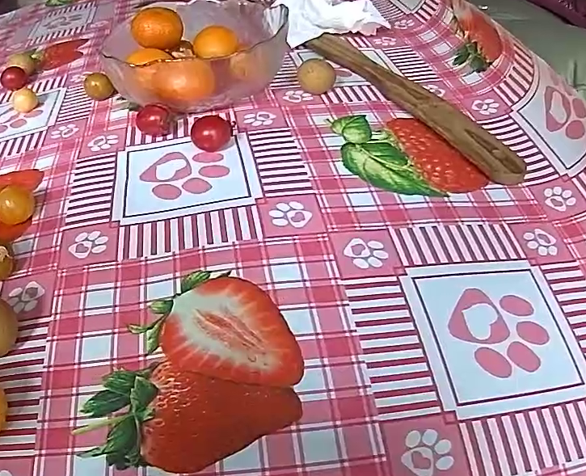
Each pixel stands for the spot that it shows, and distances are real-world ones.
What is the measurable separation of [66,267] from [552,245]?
0.240m

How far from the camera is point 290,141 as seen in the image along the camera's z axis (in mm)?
285

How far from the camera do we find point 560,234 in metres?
0.238

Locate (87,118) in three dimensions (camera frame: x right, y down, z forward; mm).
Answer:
(-135, -89, 319)

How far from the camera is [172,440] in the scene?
0.155 meters

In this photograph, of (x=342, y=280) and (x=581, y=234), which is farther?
(x=581, y=234)

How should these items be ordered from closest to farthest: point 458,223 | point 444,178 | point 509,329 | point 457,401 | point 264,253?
point 457,401 → point 509,329 → point 264,253 → point 458,223 → point 444,178

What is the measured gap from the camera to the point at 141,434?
15.7cm

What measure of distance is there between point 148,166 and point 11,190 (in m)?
0.077

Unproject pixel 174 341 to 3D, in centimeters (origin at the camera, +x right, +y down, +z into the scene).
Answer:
(-4.6, 4.0, 18.5)

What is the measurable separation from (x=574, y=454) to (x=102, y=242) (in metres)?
0.226

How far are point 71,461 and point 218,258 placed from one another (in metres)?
0.106

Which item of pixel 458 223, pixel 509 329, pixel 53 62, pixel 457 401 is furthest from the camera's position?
pixel 53 62

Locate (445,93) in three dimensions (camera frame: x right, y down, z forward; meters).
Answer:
(0.111, -0.107, 0.337)

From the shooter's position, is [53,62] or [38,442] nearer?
[38,442]

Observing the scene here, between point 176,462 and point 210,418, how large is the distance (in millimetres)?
20

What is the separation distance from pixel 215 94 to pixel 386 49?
17.6cm

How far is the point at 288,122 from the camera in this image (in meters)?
0.302

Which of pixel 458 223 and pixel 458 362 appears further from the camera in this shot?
pixel 458 223

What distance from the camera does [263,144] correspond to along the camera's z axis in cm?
28.2

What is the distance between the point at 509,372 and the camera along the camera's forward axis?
181 millimetres

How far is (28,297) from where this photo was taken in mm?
201

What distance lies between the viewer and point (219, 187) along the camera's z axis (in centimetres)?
25.4
